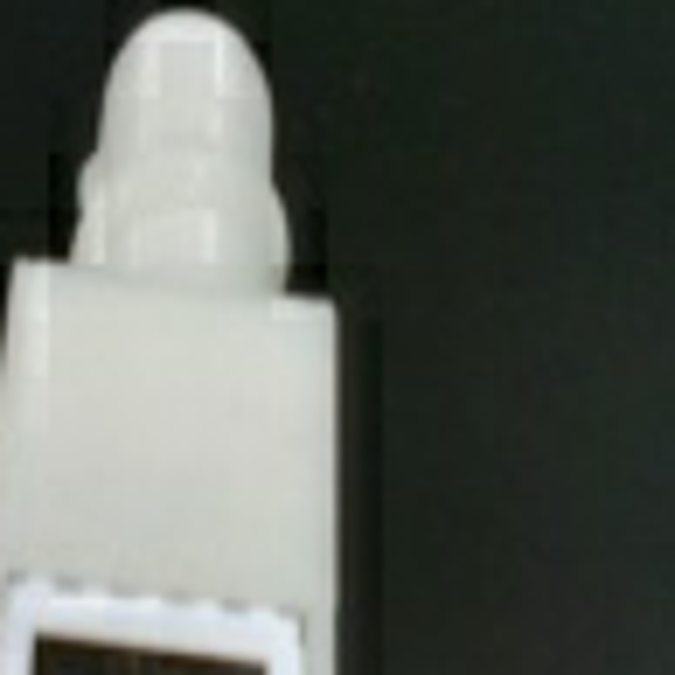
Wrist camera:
Q1. Looking at this photo, what's the depth of the spot at (142, 601)?
1) 0.42 metres
2) 0.09 metres
3) 0.19 metres
4) 0.90 metres
A1. 2

Q2. I want to know how far the spot at (574, 553) is from the camera.
1) 0.14 metres
2) 0.20 metres
A2. 1

Q3. Looking at this photo, what's the depth of the spot at (281, 260)?
1) 0.26 metres
2) 0.18 metres
3) 0.08 metres
4) 0.12 metres
A3. 4

Q4. Camera distance of the spot at (455, 372)?
1) 0.04 metres
2) 0.14 metres
3) 0.02 metres
4) 0.08 metres
A4. 2

Q5. Is the distance from the camera to the spot at (52, 615) greater than the distance to the spot at (330, 177)?
1) Yes
2) No
A5. 2

Q6. Depth to the spot at (650, 80), please.
1) 0.08 metres
2) 0.35 metres
3) 0.75 metres
4) 0.17 metres
A6. 4

Q7. So how far is the spot at (330, 177) from the spot at (281, 260)?
1) 0.07 metres
2) 0.15 metres
3) 0.03 metres
A7. 3

